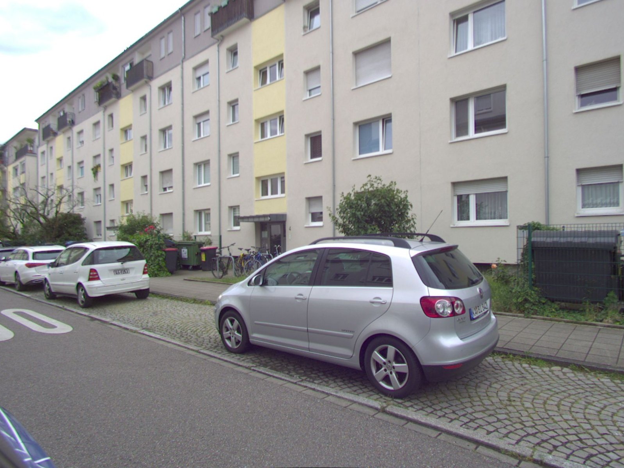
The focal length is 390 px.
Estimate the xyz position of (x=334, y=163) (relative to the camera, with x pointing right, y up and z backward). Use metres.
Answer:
(0.94, 2.81, -15.88)

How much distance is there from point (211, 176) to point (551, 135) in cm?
1654

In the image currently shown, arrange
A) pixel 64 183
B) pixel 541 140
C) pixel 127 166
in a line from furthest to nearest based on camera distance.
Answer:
pixel 64 183, pixel 127 166, pixel 541 140

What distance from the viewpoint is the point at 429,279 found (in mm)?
3772

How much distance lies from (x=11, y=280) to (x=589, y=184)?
18603 millimetres

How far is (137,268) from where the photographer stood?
10.4 metres

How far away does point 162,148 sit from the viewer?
2615 cm

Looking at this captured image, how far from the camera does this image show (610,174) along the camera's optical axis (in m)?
9.98

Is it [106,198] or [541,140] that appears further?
[106,198]

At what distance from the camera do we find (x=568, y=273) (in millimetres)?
6420

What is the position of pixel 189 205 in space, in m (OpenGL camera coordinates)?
(-7.28, 1.67, -23.33)

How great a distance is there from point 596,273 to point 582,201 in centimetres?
530

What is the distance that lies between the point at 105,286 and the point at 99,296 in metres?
0.27

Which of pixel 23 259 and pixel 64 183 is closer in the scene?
pixel 23 259

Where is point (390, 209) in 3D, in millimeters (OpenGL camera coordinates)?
(2148, 646, -10524)

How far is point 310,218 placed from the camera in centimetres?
1715

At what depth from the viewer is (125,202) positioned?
29826 mm

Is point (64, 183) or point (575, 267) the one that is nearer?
point (575, 267)

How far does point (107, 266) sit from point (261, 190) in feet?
34.2

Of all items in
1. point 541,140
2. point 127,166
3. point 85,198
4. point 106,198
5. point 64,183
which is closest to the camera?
point 541,140

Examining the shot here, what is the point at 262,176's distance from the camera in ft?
62.1

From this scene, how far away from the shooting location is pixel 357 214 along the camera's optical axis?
1047 centimetres

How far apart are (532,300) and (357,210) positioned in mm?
5124
